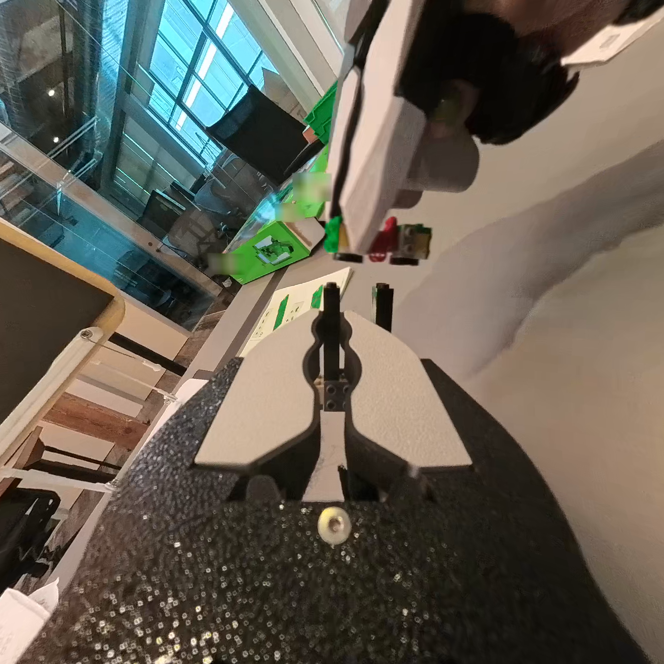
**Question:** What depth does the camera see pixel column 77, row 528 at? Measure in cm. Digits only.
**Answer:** 241.3

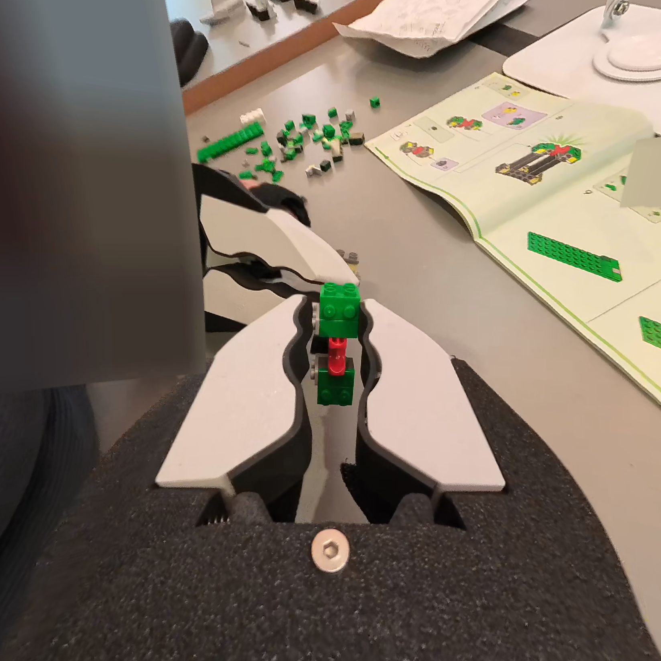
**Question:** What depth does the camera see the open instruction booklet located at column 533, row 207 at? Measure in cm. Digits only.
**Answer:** 26.7

